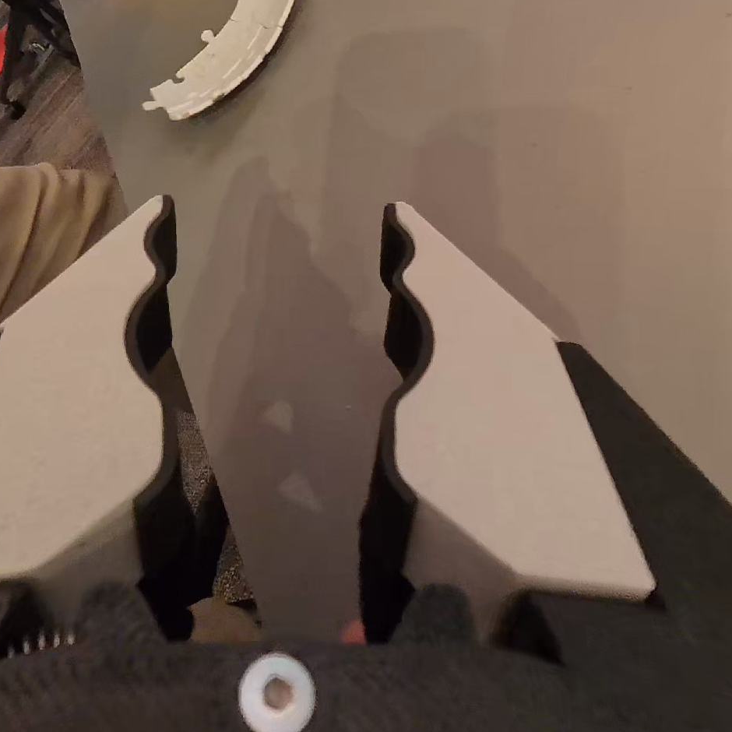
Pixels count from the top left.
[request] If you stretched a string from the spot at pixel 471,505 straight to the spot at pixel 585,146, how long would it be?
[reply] 11.4 centimetres
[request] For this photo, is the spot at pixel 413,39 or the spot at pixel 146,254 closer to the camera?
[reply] the spot at pixel 146,254
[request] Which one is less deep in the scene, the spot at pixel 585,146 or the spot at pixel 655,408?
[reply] the spot at pixel 655,408
